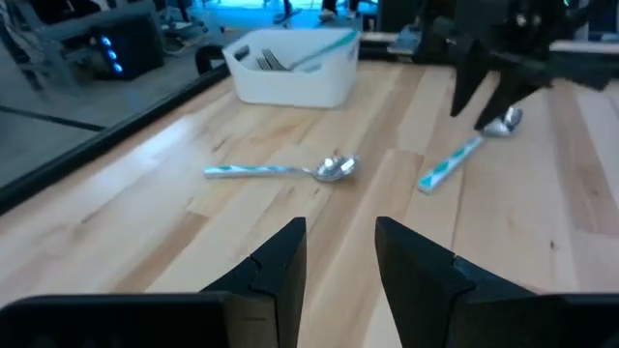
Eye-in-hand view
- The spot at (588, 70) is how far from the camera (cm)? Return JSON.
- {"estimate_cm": 25.2}
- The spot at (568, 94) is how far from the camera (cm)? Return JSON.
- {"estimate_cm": 46.1}
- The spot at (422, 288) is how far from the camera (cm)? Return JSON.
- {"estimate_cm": 7.1}
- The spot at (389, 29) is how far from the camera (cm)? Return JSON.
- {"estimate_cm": 172.2}
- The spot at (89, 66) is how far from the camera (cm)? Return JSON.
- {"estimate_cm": 308.1}
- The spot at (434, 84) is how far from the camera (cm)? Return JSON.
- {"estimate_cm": 52.0}
